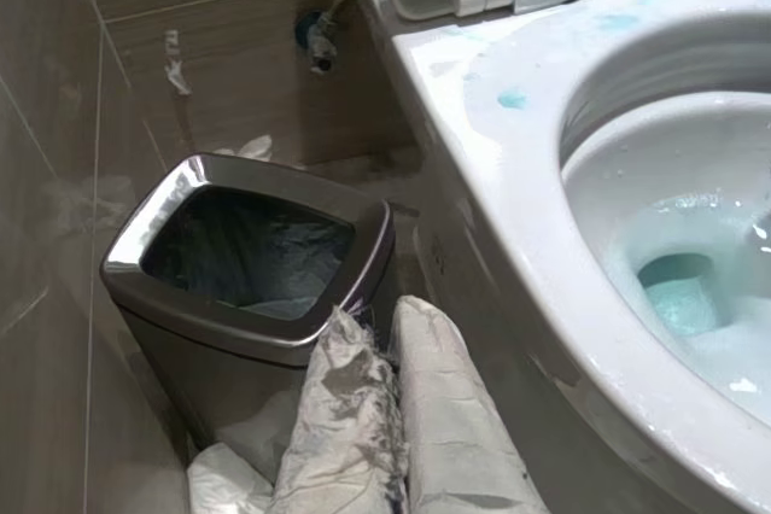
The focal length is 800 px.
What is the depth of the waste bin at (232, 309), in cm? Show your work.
Physical size ≈ 25.4 cm
Opposite edges: (166, 392), (334, 182)
Size in pixels = √((334 − 166)² + (392 − 182)²) = 269 px
Depth = focal length × physical size ÷ size in pixels = 800 × 25.4 ÷ 269 = 75.5 cm
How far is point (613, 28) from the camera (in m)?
0.565
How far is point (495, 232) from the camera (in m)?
0.484
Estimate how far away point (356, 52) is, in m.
1.024
